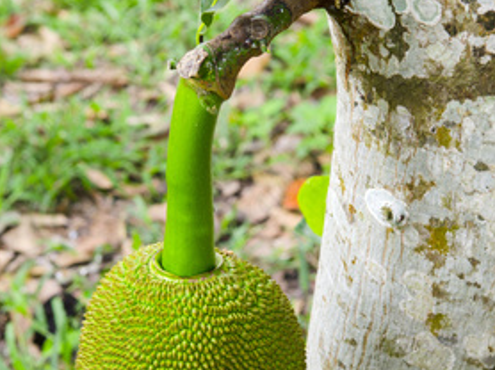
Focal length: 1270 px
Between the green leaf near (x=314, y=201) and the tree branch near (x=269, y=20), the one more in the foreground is the tree branch.
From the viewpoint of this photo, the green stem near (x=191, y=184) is 983 mm away.
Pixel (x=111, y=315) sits 1073 mm from the camera.
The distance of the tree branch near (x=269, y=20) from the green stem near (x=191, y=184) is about 139 mm.
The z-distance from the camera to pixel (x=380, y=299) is 1132 mm.
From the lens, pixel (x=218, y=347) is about 1028 mm away.
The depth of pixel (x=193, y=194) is 985 mm.
